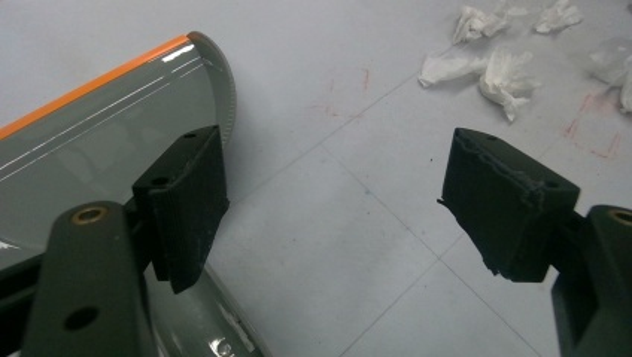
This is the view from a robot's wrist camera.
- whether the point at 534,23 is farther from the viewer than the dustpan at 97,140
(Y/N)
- Y
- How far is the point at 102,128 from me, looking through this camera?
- Depth: 0.207 m.
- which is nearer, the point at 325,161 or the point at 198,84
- The point at 325,161.
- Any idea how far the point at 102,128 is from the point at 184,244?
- Estimated: 0.173 m.
